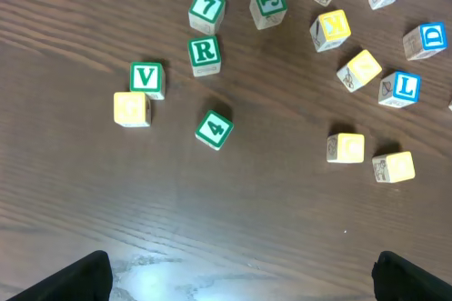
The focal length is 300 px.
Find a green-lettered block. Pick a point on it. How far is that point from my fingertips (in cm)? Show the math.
Where the fingertips would meet: at (237, 268), depth ≈ 9.5 cm
Green-lettered block: at (213, 131), depth ≈ 30.0 cm
Ahead = object depth - fingertip depth = 30.0 - 9.5 = 20.5 cm
Right of the fingertips ≈ -2.7 cm
Down from the fingertips ≈ -6.7 cm
Distance = √(ahead² + right² + down²) = √(20.5² + (-2.7)² + (-6.7)²) = 21.7 cm
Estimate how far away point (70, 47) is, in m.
0.317
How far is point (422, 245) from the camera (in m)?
0.351
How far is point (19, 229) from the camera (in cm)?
30.5
